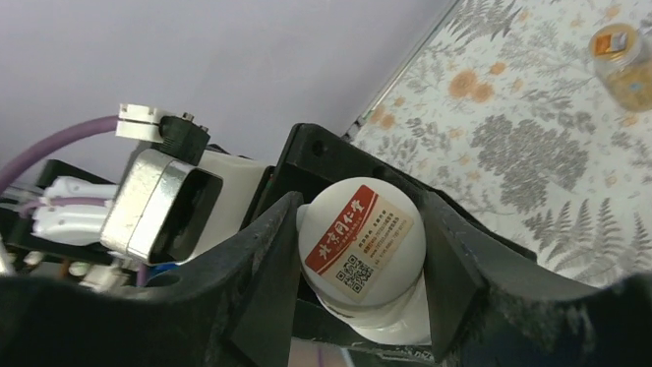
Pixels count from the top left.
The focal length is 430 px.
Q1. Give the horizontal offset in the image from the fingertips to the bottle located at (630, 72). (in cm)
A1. 23.9 cm right

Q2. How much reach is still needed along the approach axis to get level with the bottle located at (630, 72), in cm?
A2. approximately 21.2 cm

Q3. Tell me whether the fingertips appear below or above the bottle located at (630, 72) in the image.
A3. below

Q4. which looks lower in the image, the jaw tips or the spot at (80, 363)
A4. the spot at (80, 363)

